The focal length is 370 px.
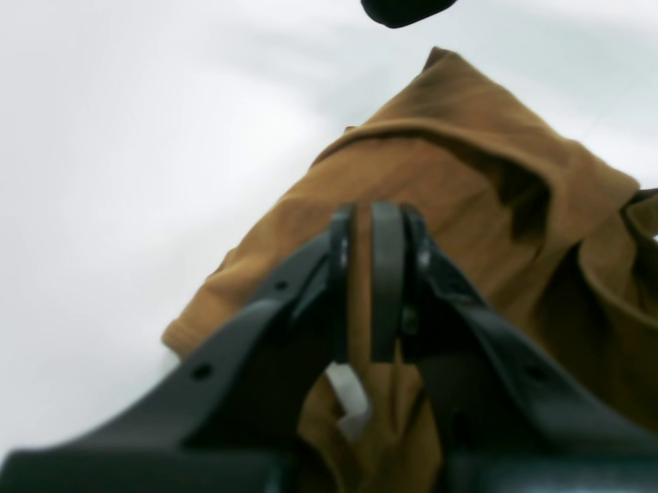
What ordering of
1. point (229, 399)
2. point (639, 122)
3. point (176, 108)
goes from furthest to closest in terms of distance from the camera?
point (176, 108), point (639, 122), point (229, 399)

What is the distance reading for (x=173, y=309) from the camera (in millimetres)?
214

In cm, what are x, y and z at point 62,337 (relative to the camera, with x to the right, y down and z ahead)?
(-15.0, 5.2, 22.9)

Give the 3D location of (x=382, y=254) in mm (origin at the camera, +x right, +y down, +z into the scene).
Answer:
(14, 2, 92)

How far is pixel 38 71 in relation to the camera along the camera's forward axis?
0.32m

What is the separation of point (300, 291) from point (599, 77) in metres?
0.22

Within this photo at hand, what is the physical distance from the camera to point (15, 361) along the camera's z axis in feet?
0.76

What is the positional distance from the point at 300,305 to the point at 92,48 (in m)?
0.33

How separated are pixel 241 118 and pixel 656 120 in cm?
23.7

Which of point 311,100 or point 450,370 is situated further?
point 311,100

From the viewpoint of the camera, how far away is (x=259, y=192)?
0.735 feet

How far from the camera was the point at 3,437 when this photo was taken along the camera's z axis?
0.720ft

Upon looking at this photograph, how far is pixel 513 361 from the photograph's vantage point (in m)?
0.06

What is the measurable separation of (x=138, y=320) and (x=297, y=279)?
0.546 ft

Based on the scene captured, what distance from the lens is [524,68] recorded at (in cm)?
20.6

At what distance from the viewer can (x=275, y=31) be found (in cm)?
26.5

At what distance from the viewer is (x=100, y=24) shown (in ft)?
1.04

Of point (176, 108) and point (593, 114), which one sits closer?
point (593, 114)

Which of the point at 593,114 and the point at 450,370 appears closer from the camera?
the point at 450,370

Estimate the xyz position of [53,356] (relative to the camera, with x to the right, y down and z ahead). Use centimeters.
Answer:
(-15.4, 6.2, 22.7)

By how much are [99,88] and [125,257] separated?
0.14 metres

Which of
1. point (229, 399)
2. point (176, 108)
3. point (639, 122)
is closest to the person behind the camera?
point (229, 399)

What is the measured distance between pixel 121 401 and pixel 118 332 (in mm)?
37
